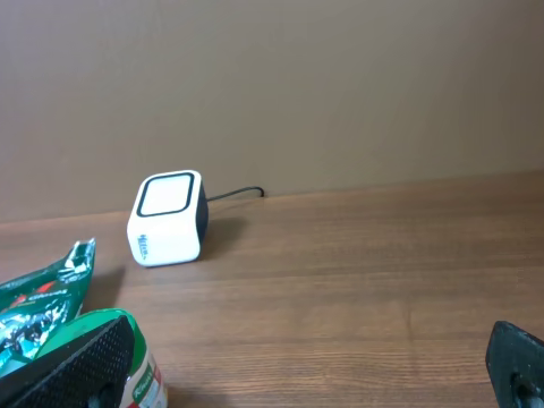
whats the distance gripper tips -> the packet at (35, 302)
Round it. 16 in.
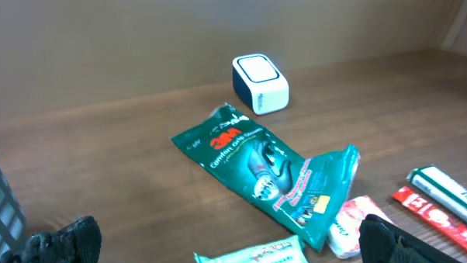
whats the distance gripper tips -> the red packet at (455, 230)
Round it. 13 in.
